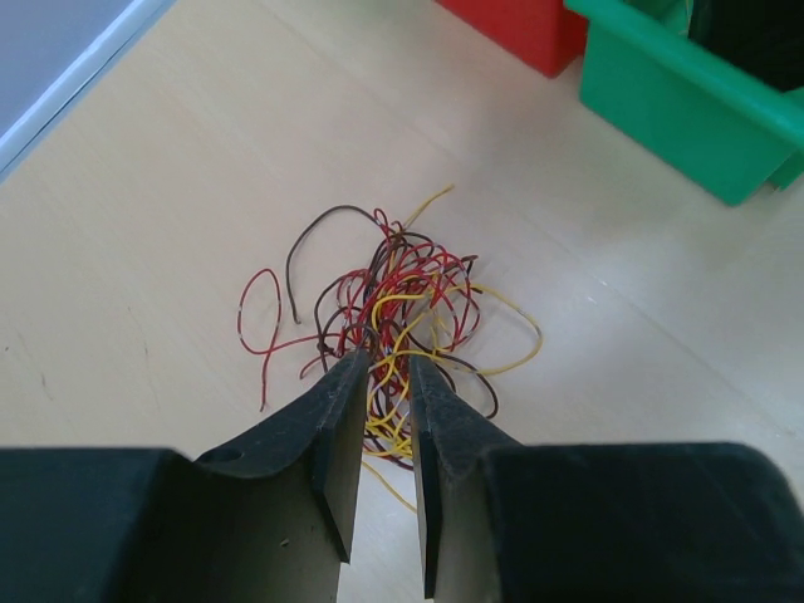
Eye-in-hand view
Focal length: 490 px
[request] how far away is the red bin seen at (x=537, y=30) from the camera in this shot
[reply] About 10.2 in from the camera.
[request] How far do the arm's fingertips sit from the green bin seen at (x=721, y=126)?
[reply] I'd put it at 7.2 in.
[request] For alignment with the red bin seen at (x=537, y=30), would you move the gripper left or right?
[reply] Confirmed: right.
